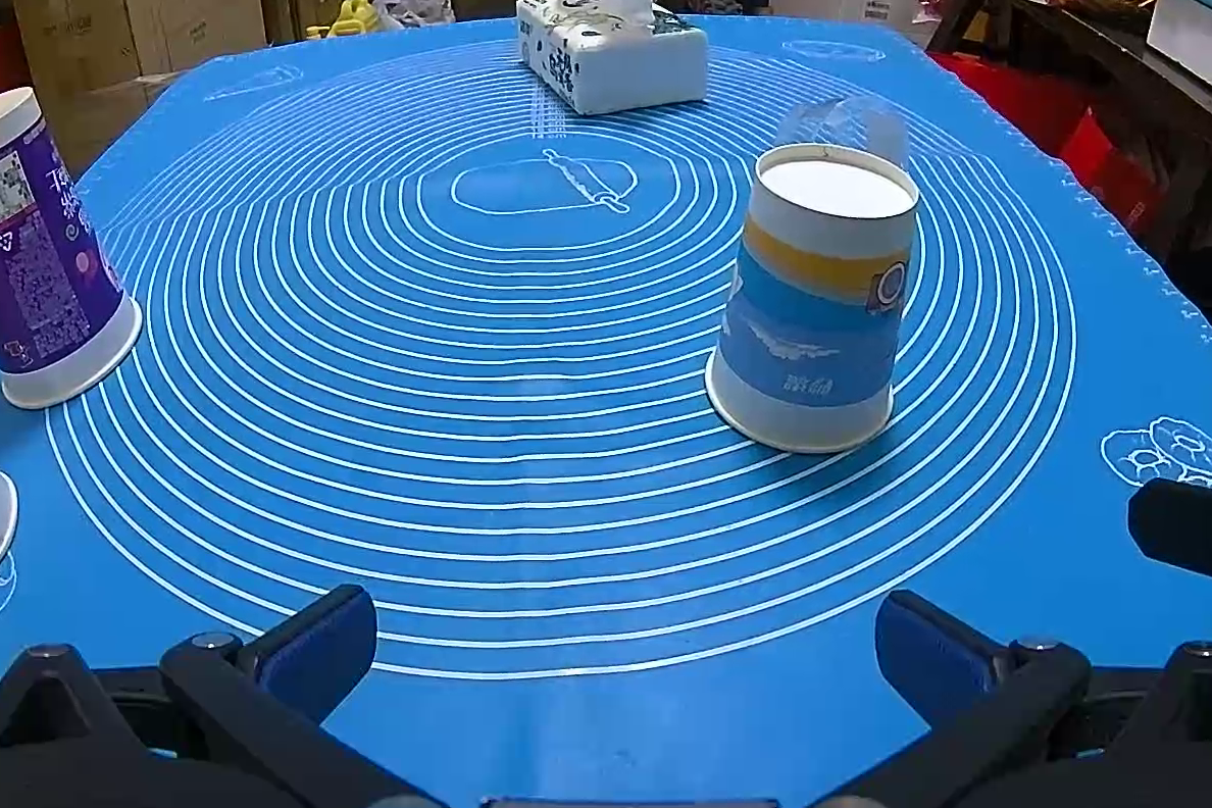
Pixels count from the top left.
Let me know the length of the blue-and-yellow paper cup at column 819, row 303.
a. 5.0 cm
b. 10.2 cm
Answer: b
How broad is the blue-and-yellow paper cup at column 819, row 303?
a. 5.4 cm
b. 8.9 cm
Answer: a
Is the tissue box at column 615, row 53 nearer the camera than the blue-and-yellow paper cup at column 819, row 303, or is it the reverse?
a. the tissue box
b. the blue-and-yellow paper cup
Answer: b
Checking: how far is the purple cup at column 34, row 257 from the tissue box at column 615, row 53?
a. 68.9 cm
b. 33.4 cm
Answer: b
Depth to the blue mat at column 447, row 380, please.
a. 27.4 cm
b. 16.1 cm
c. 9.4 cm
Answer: a
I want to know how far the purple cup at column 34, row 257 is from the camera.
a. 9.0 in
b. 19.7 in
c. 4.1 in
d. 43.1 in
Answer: a
